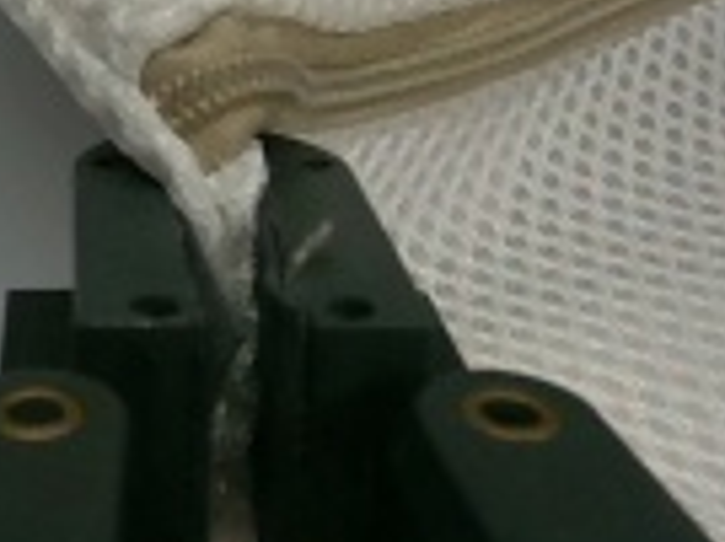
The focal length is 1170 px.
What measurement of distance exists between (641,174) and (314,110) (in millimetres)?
49

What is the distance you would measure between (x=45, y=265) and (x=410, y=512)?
12.5 cm

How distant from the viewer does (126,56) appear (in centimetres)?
10.1

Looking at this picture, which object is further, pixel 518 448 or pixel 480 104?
pixel 480 104

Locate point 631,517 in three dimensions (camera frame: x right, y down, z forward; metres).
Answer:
(0.013, 0.013, 0.067)

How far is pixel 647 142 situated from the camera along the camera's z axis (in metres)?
0.16

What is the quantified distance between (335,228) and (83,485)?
3.5cm

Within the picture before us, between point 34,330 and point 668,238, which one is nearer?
point 34,330

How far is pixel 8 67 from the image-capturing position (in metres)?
0.21

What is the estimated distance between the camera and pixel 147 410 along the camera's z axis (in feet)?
0.26

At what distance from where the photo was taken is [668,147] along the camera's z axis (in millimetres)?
162

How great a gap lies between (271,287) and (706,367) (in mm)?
58

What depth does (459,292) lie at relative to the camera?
0.13m

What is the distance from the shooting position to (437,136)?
145mm

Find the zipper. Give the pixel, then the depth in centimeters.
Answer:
[528, 34], 16.0 centimeters

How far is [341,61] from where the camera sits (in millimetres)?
131

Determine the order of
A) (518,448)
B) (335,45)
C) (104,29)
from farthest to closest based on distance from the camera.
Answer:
(335,45) → (104,29) → (518,448)

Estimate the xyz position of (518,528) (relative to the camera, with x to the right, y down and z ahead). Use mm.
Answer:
(8, 13, 65)
